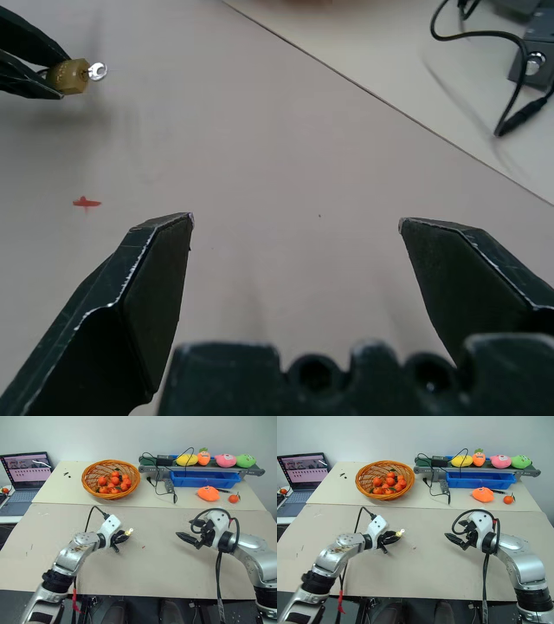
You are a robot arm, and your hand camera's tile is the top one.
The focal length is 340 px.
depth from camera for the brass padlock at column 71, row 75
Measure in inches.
From the lens, the brass padlock at column 71, row 75 is about 8.5 in away.
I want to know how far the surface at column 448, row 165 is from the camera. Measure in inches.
The surface at column 448, row 165 appears at a camera distance of 9.8 in.
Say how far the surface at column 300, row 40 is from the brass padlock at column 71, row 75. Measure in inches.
Going straight from the surface at column 300, row 40 to the brass padlock at column 71, row 75 covers 7.9 in.
